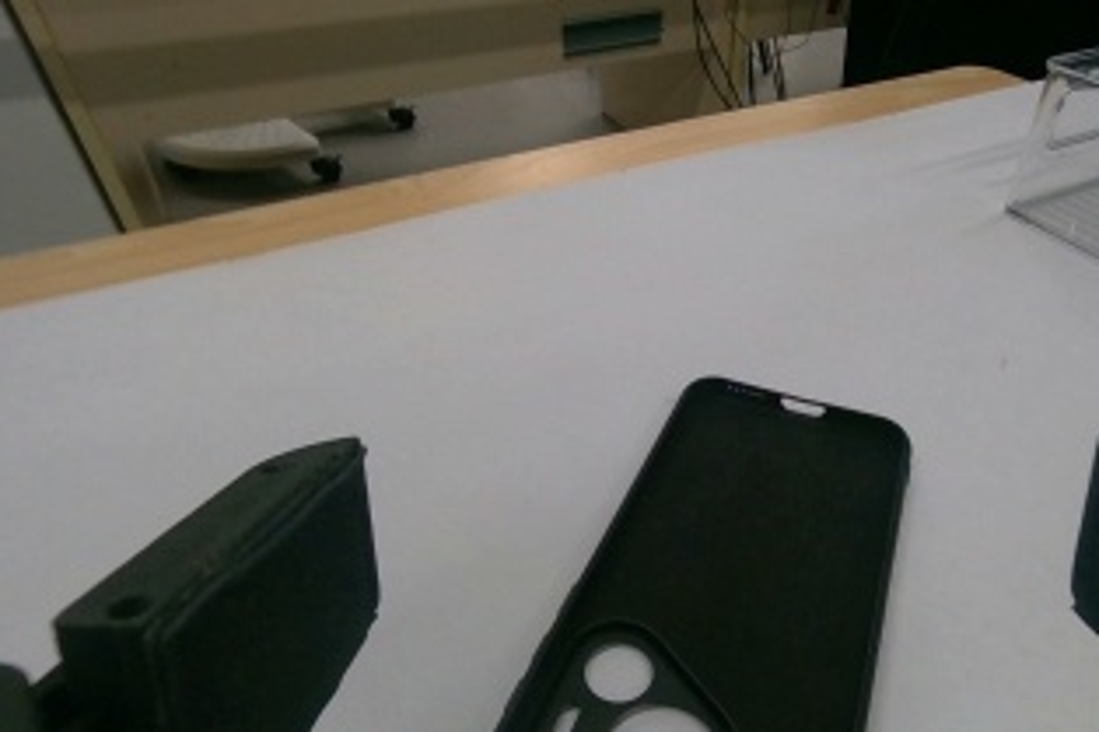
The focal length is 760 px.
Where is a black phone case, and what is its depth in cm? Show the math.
Position in the image: (733, 583)
Edges: (568, 602), (871, 653)
Span in the image = sqrt((871 - 568)**2 + (653 - 602)**2) = 307 px
Actual span ~ 8.1 cm
Distance = focal length * actual span / span in the image = 760 * 8.1 / 307 = 20.1 cm
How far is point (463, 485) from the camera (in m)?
0.244
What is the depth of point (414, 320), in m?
0.312
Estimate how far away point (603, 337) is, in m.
0.304
